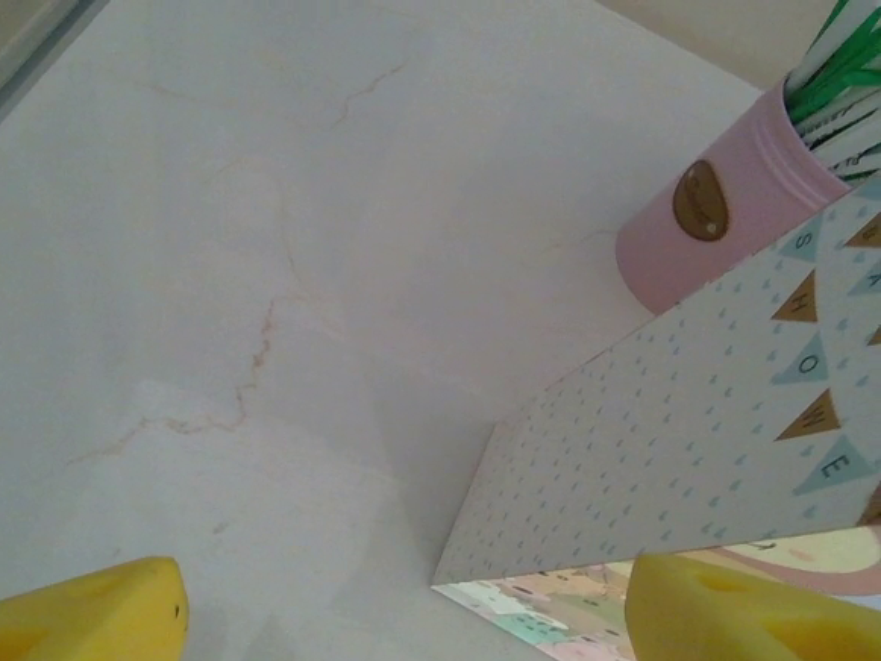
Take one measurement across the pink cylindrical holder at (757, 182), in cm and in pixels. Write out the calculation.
True span ≈ 15.0 cm
Opposite edges: (619, 267), (803, 144)
Apparent span = √((803 − 619)² + (267 − 144)²) = 221 px
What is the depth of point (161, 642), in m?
0.09
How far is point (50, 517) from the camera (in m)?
0.29
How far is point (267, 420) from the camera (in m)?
0.34
